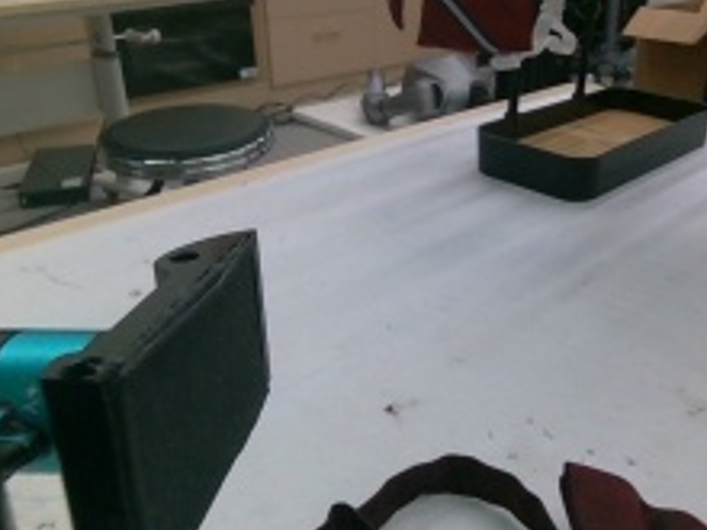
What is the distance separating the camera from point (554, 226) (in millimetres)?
402

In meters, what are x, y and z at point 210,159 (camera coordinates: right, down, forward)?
(-0.247, -0.190, 1.290)

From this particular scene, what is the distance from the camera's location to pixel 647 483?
222mm

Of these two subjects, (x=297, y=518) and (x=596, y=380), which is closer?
(x=297, y=518)

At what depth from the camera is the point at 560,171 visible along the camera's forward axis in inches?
16.99

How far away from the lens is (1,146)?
2.458 metres

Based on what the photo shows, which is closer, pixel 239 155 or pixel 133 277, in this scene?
pixel 133 277

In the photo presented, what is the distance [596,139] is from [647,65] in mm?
1874

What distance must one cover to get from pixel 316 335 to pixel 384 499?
0.110 metres

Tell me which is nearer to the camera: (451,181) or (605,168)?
(605,168)

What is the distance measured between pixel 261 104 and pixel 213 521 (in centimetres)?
288.9

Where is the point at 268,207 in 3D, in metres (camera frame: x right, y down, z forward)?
(-0.050, -0.036, 0.446)

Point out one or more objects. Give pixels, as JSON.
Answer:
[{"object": "tray", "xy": [599, 142]}]

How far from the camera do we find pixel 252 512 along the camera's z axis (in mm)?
228

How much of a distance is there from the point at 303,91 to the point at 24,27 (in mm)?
1188

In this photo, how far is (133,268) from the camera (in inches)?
15.03

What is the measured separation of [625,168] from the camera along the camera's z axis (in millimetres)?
448

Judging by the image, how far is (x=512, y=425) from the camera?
25.3 centimetres
